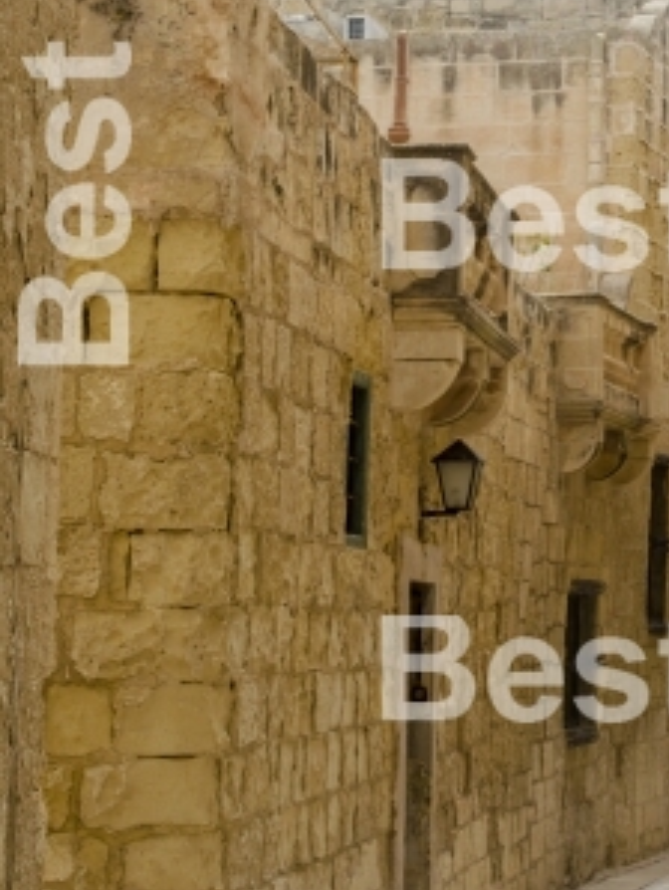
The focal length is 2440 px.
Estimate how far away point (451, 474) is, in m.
10.812
